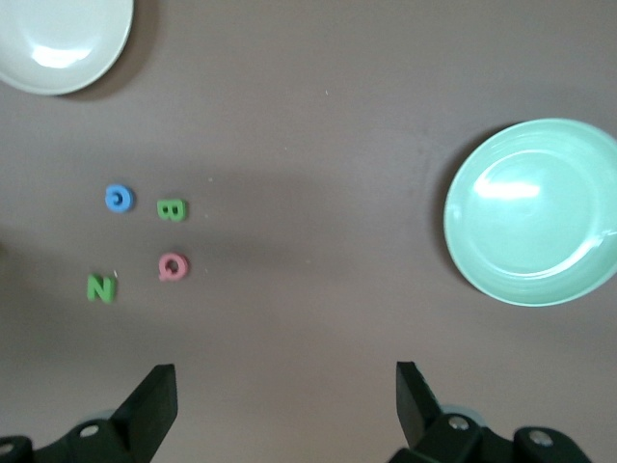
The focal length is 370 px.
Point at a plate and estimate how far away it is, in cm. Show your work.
Position in the image: (530, 211)
Opposite edges: (530, 122), (530, 305)
Size in the image = 305 − 122 = 183 px
Physical size ≈ 19.5 cm
Distance = focal length × physical size ÷ size in the image = 370 × 19.5 ÷ 183 = 39.4 cm
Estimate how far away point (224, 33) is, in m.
0.406
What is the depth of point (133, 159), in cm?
43.5
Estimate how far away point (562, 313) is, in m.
0.425
